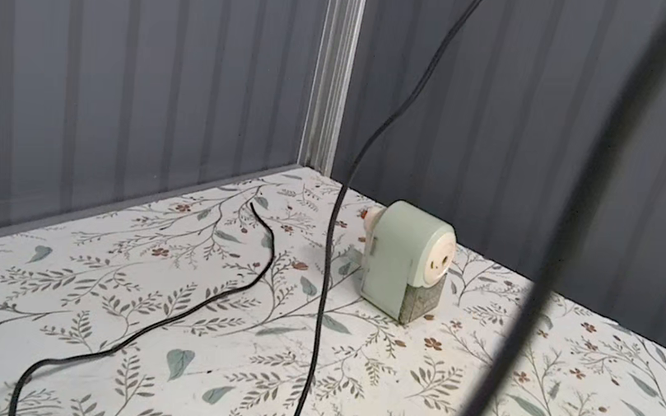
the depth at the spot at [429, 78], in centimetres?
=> 73.4 centimetres.
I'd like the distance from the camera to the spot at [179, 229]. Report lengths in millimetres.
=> 565 millimetres.
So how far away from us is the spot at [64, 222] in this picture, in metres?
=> 0.529 metres.
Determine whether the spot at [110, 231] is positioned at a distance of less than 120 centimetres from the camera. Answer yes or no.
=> Yes.
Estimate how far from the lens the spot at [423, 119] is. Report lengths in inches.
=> 29.6 inches.
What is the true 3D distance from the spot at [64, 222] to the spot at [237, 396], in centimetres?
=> 25.4 centimetres.
